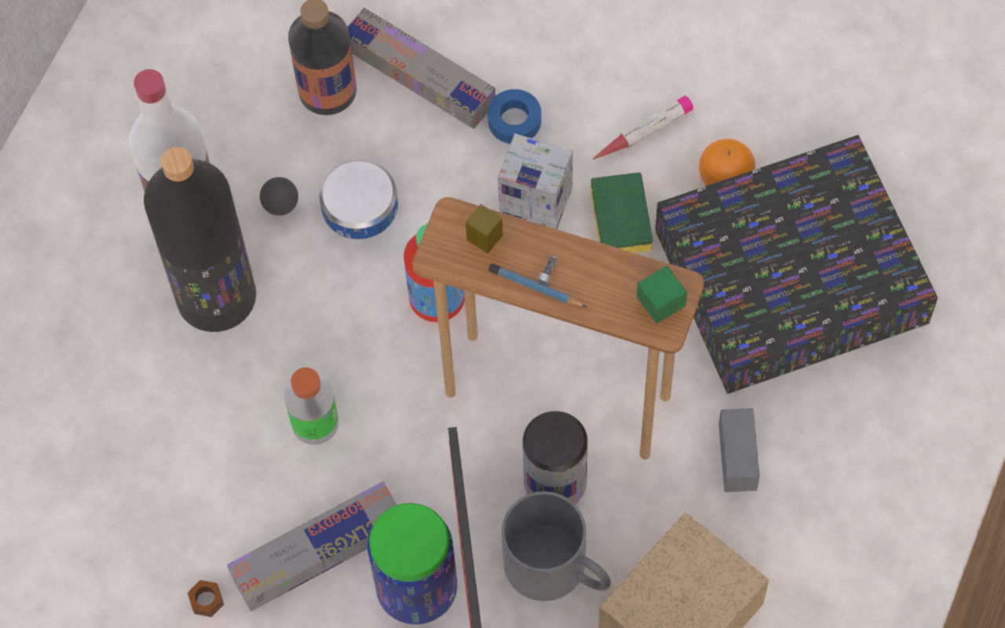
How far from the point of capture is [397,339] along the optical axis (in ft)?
8.79

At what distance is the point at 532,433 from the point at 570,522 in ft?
0.37

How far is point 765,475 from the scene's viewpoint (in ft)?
8.55

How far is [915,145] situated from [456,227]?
0.63m

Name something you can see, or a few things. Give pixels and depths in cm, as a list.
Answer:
- sponge (622, 212): 271.3 cm
- block (739, 450): 257.4 cm

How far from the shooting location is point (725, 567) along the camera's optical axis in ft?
8.14

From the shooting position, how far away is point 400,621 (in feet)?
8.33

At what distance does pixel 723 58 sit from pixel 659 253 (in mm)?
258

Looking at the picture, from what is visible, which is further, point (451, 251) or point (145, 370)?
point (145, 370)

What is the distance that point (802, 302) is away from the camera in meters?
2.61

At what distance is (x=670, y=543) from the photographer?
249.2 centimetres

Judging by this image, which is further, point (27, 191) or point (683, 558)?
point (27, 191)

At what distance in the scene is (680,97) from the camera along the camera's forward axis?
2.80 metres

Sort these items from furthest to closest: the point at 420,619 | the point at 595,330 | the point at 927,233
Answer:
the point at 927,233 → the point at 420,619 → the point at 595,330

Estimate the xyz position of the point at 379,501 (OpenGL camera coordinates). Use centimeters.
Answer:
(-12.7, -19.4, -256.6)

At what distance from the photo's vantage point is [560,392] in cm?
265.1

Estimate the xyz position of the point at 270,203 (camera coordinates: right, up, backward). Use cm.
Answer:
(-25.4, 12.1, -271.5)

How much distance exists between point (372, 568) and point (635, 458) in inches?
13.10
